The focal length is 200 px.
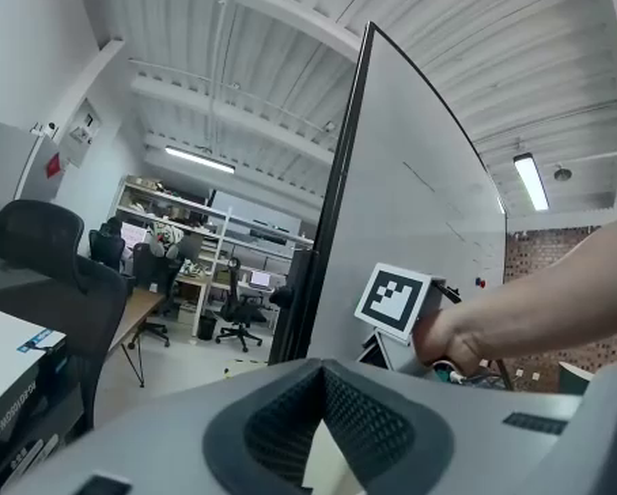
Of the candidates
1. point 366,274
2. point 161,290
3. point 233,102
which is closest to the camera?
point 366,274

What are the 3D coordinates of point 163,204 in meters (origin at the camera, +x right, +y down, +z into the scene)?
(-2.849, -0.855, 3.575)

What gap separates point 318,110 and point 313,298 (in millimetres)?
2654

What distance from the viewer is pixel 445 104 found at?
19.83 inches

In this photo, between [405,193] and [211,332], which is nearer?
[405,193]

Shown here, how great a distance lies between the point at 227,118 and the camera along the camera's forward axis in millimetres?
2411

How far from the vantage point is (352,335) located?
10.98 inches

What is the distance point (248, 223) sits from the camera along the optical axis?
393.8 cm

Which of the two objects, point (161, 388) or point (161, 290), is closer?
point (161, 388)

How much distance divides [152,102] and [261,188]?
8.438 ft

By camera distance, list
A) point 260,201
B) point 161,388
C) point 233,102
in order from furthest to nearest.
1. point 260,201
2. point 233,102
3. point 161,388

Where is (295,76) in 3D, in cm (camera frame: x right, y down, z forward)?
(-15.7, -179.8, 181.3)

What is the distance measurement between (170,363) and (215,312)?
1.654 meters

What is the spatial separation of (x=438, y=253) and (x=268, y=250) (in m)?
3.808

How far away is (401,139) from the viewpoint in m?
0.358

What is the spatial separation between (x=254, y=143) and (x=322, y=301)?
3557 millimetres

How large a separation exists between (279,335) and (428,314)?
170 millimetres

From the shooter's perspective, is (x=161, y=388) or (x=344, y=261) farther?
(x=161, y=388)

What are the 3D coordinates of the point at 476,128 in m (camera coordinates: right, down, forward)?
(1.829, -1.346, 1.678)

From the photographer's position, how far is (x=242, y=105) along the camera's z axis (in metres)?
2.379

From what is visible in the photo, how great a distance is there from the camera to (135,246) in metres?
1.770

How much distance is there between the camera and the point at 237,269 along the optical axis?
3.041 meters

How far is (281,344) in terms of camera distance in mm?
227
